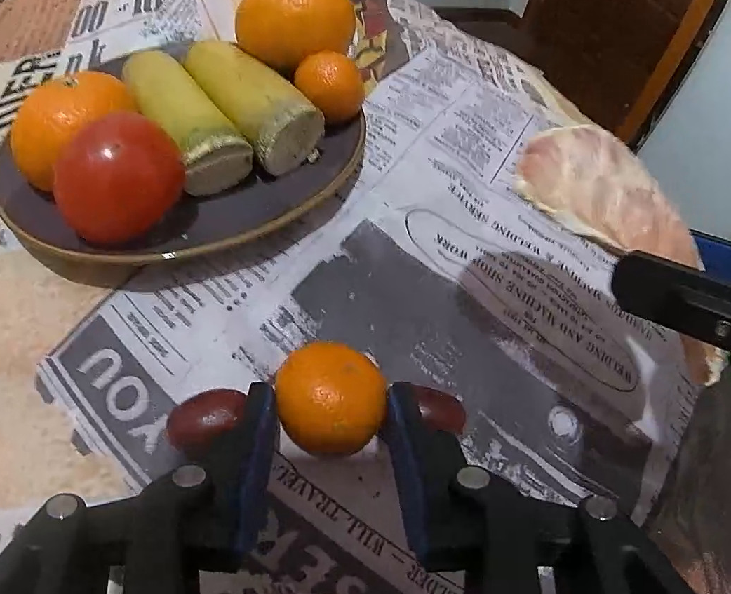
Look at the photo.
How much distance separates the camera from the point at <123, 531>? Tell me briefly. Close to 2.5 inches.
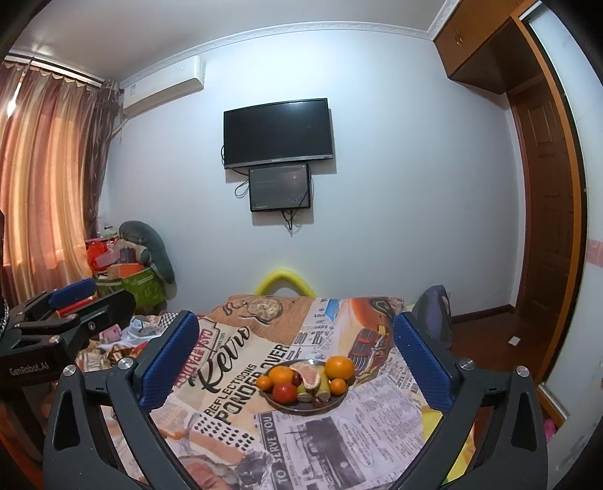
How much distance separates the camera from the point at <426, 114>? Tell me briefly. Close to 50.7 inches.
